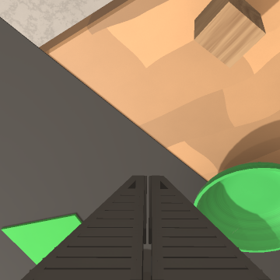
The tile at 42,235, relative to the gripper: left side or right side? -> Should be left.
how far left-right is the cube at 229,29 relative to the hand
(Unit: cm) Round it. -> From here, 5 cm to the right.
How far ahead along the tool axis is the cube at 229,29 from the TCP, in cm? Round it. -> Estimated 10 cm.
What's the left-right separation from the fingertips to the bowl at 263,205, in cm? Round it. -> My estimate is 11 cm to the right.
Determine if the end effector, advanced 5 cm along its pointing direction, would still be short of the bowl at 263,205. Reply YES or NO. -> YES.
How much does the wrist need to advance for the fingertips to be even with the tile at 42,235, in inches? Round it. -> 6 in in the pointing direction.
